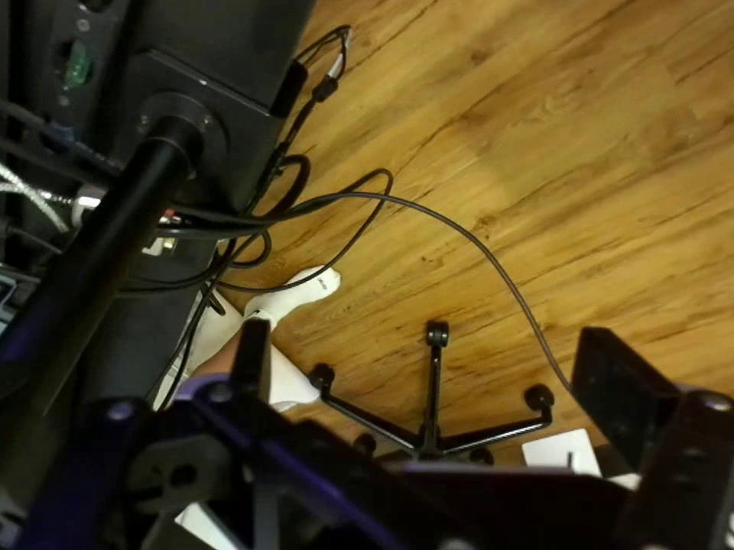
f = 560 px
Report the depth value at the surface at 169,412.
11.5 centimetres
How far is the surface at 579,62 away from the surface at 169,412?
101.8 centimetres
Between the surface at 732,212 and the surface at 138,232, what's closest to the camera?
the surface at 138,232
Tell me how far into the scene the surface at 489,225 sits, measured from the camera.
121.6 centimetres
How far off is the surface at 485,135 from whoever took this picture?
107.6 centimetres
